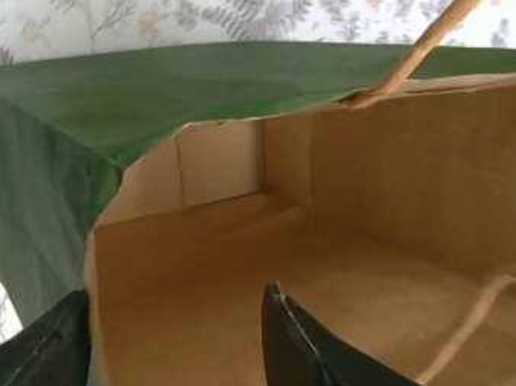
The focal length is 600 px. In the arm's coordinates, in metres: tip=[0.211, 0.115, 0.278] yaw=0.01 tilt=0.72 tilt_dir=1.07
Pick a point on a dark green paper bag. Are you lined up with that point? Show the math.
Dark green paper bag: pixel (382, 210)
Where the gripper would land if it went straight down: (17, 158)
Offset right in the image: about 0.173 m
Offset up in the image: about -0.018 m
Image right, in the arm's axes = (cos(yaw), sin(yaw)) = (cos(0.01), sin(0.01)) = (1.000, 0.010)
Image up, in the arm's axes = (-sin(yaw), cos(yaw)) = (-0.010, 1.000)
Move = offset right * image right + offset up * image up = 0.173 * (1.000, 0.010) + (-0.018) * (-0.010, 1.000) = (0.173, -0.016) m
New position = tip + move = (0.211, 0.115) + (0.173, -0.016) = (0.384, 0.099) m
Length of the move = sqrt(0.173^2 + (-0.016)^2) = 0.174 m
Lined up (within 0.02 m)? 0.174 >= 0.02, so no
